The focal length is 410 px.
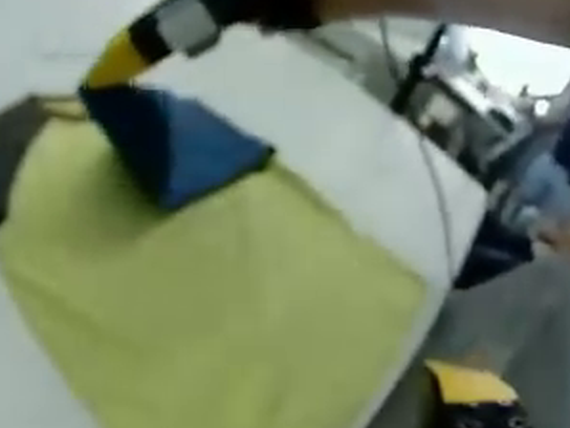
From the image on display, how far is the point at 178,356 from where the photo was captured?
0.812 feet

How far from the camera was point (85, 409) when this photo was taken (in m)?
0.193

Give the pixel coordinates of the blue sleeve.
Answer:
(178,136)

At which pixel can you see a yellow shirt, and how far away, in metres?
(211, 308), 0.291 metres

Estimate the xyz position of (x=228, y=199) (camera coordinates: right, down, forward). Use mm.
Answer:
(-55, -14, 397)

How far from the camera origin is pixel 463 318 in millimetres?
435

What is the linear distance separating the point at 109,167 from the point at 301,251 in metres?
0.198

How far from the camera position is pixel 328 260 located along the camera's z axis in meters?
0.405

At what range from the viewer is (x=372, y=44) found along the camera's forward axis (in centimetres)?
232.7

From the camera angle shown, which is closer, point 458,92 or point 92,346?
point 92,346

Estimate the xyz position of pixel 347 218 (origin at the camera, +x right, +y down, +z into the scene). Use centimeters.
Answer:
(7.3, 0.6, 47.3)

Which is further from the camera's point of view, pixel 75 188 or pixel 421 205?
pixel 421 205

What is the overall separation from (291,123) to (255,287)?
0.356 m

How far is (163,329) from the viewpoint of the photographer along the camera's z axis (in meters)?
0.257

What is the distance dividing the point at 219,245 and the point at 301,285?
82 mm

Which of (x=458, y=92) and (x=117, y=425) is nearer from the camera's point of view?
(x=117, y=425)

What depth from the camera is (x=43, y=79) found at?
410 millimetres

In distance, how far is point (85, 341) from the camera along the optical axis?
0.220 m

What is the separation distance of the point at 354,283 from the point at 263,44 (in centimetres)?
71.2
